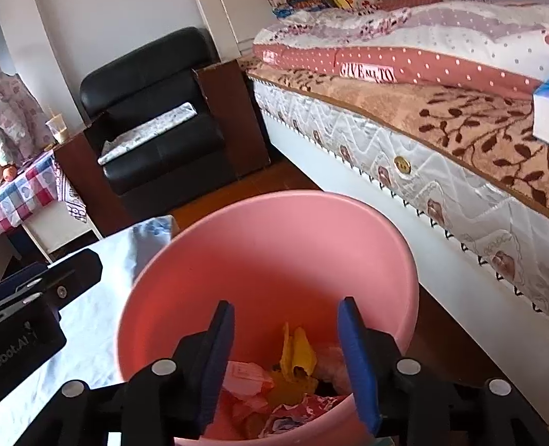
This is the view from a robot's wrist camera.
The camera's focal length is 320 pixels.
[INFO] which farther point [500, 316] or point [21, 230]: point [21, 230]
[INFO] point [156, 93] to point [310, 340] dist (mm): 1655
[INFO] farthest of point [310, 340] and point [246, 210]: point [310, 340]
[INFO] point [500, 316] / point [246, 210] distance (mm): 435
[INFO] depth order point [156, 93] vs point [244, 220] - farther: point [156, 93]
